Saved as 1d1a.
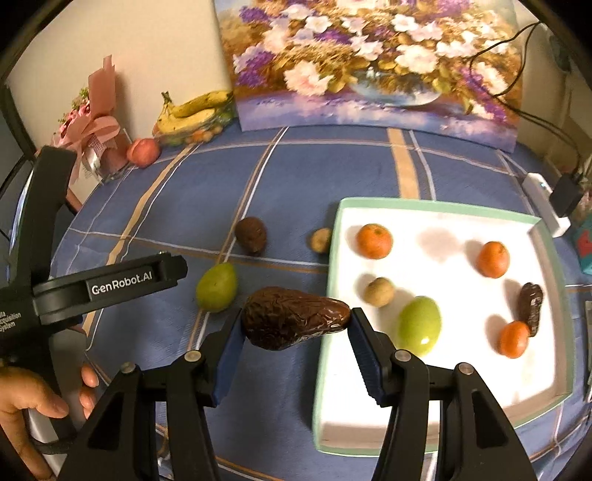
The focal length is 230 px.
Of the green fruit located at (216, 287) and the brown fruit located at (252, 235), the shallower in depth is the green fruit.
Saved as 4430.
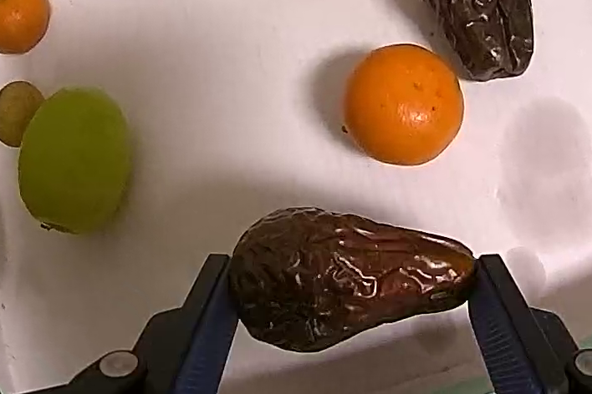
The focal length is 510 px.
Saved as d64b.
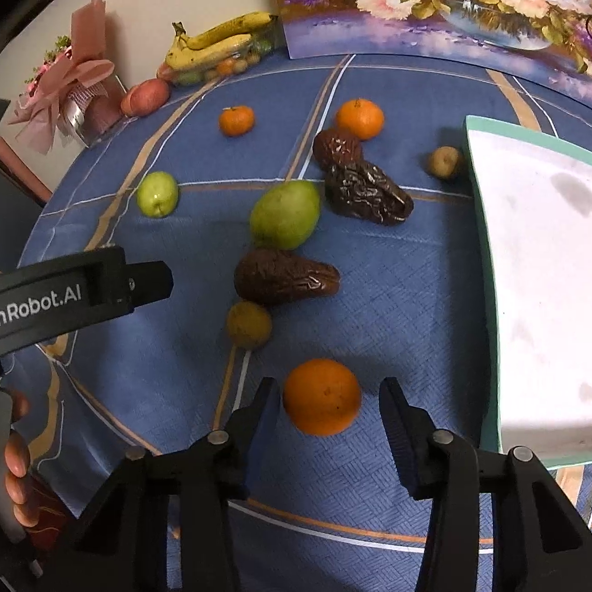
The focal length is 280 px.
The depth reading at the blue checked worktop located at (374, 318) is 149 millimeters.
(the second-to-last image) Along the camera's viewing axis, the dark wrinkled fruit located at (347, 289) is 104 millimeters out.
